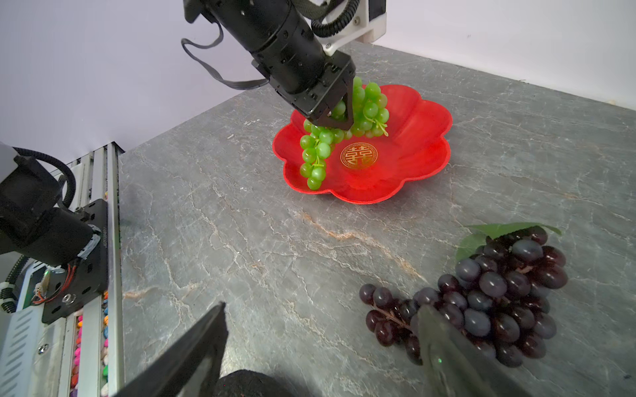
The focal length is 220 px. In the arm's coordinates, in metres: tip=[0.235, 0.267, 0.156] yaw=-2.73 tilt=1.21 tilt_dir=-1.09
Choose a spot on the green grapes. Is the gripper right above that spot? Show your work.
Green grapes: at (369, 110)
Going straight down, the gripper lands at: (349, 364)
Gap right in the picture ~ 0.057 m
Gap up in the picture ~ 0.239 m
Picture right, in the arm's axes = (cos(yaw), sin(yaw)) = (cos(-2.73), sin(-2.73)) = (-0.916, -0.400)
Picture up, in the arm's axes = (-sin(yaw), cos(yaw)) = (0.400, -0.916)
Move = gap right * picture right + gap up * picture up = 0.057 * (-0.916, -0.400) + 0.239 * (0.400, -0.916) = (0.043, -0.242) m
New position = tip + move = (0.235, 0.267) + (0.043, -0.242) = (0.278, 0.025) m
Length of the move = sqrt(0.043**2 + (-0.242)**2) = 0.246 m
Lined up (within 0.02 m)? 0.246 >= 0.02, so no
